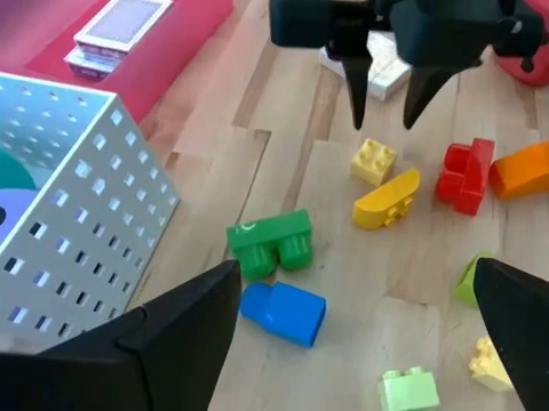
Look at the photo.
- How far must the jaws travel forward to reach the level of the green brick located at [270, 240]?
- 0.157 meters.
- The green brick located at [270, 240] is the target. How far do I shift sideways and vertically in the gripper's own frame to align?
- 0.054 meters to the left and 0.062 meters down.
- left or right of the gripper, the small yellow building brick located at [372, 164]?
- Right.
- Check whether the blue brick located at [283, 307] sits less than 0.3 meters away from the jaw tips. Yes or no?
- Yes.
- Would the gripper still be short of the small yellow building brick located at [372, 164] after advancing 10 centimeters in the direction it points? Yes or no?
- Yes.
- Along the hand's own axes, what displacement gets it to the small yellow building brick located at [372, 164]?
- 0.028 meters to the right, 0.020 meters down and 0.226 meters forward.
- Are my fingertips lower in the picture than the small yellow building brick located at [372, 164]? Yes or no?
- Yes.
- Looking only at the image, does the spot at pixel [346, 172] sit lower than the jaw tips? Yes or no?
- No.
